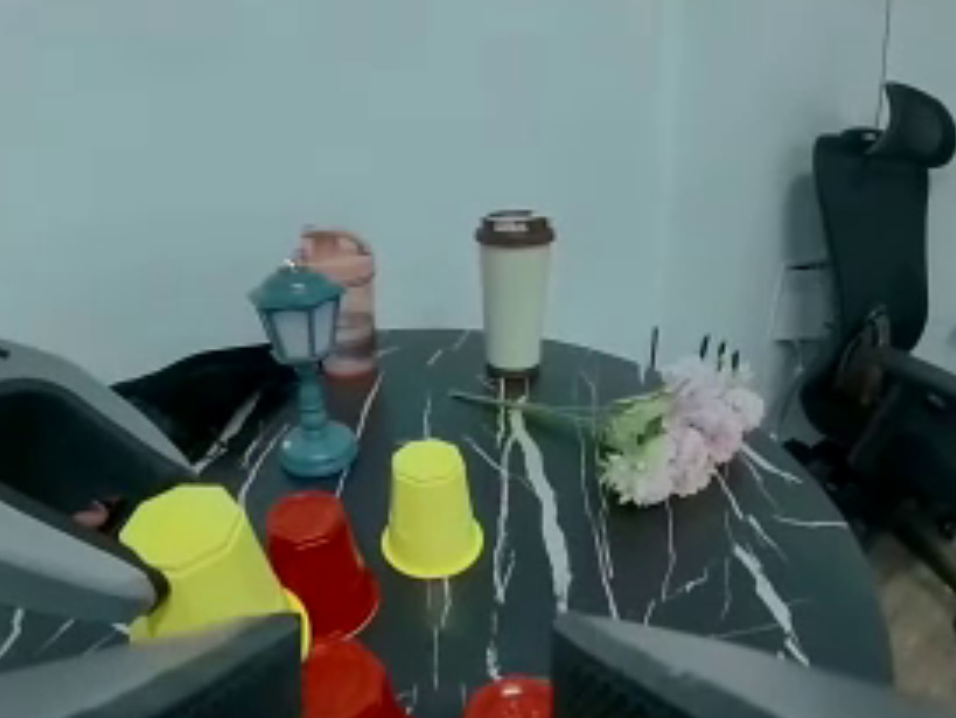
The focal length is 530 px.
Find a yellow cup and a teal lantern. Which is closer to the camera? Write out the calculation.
Yellow cup: at (432, 509), depth ≈ 34.2 cm
Teal lantern: at (302, 337), depth ≈ 42.3 cm
Depths: 34.2 < 42.3
Closer: yellow cup
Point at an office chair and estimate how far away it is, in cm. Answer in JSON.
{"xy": [915, 390], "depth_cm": 80.9}
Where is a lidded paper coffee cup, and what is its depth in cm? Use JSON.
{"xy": [513, 292], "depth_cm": 58.1}
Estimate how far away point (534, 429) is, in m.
0.523
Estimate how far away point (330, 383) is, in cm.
64.5
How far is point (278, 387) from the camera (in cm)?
63.9
